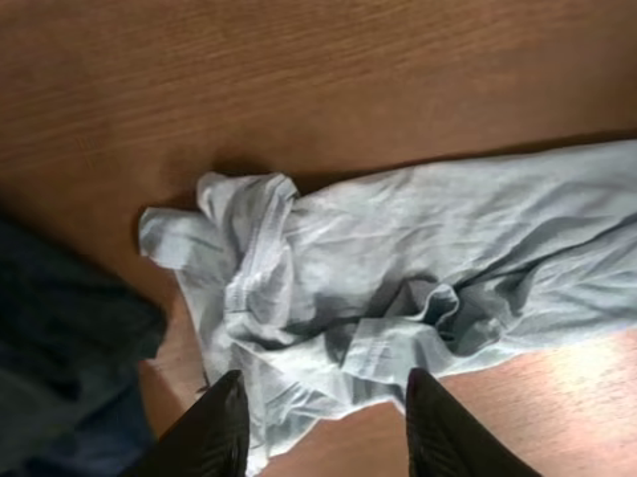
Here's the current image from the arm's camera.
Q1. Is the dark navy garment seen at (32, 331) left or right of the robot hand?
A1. left

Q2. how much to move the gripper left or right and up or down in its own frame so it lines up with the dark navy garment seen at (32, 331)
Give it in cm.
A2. left by 17.2, down by 8.4

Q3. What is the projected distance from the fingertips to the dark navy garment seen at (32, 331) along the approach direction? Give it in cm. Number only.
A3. 12.6

